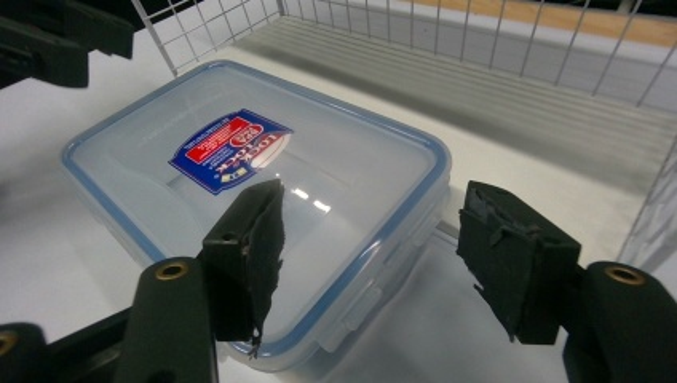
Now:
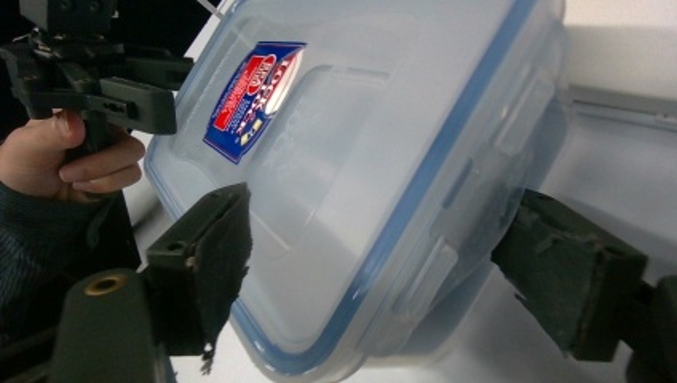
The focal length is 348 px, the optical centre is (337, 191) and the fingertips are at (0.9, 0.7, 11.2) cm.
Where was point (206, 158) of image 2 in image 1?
[172, 179]
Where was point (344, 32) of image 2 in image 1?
[319, 137]
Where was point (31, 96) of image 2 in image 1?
out of view
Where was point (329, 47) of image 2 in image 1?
[306, 142]
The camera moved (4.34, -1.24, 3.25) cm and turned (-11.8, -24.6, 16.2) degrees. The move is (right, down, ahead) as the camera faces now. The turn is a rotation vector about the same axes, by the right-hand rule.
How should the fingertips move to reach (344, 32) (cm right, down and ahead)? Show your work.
Match in image 1: (319, 137)
Lens distortion: small
With the camera's turn undone = (319, 137) rotated by (11.8, 24.6, -16.2) degrees = (449, 39)
Disparity in x = 449 - 344 = 105 px
Pixels from centre = 449 - 337 = 112 px
Depth = (focal length * move right - pixels from centre * move ahead) / disparity = (348 * 4.34 - 112 * 3.25) / 105 = (1510.32 - 364) / 105 = 1146.32 / 105 = 10.9 cm
Right of the camera = (x - centre x) * depth / focal length = (344 - 337) * 10.9 / 348 = 0.2 cm
Down from the camera = (y - centre y) * depth / focal length = (32 - 191) * 10.9 / 348 = -5.0 cm
From the fingertips = (right, down, depth) - fingertips = (0.2, -5.0, 10.9) - (0.9, 0.7, 11.2) = (-0.7, -5.7, -0.3) cm
If I closed now, would that point be between the fingertips? no
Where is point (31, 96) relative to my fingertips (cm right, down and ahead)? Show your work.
Match in image 1: out of view, so can't triangulate
Depth ≈ 17.8 cm
Right of the camera ≈ -15.8 cm
Down from the camera ≈ -4.9 cm
From the fingertips = (right, down, depth) - fingertips = (-15.8, -4.9, 17.8) - (0.9, 0.7, 11.2) = (-16.7, -5.6, 6.6) cm
If I closed now, would that point be between the fingertips? no
